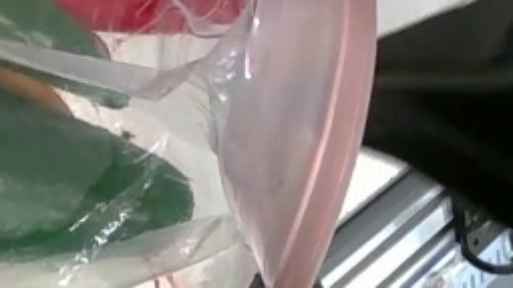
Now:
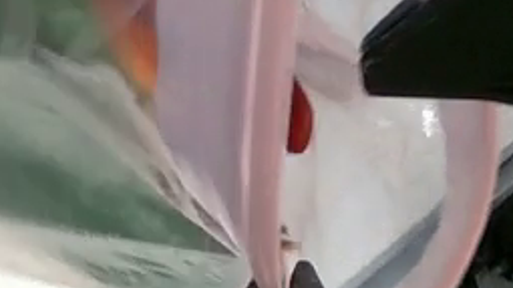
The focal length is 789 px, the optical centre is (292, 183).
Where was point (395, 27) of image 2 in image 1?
moved
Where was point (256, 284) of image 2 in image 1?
on the gripper
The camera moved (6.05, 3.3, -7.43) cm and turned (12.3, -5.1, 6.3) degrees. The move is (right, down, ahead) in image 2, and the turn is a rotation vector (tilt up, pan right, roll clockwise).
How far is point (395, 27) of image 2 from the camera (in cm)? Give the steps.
Same point in image 1: it moved, so can't triangulate
Depth by eye ≈ 17.3 cm
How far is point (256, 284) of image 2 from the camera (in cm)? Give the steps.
Same point in image 1: it moves with the camera, so can't triangulate
Depth by eye ≈ 13.5 cm
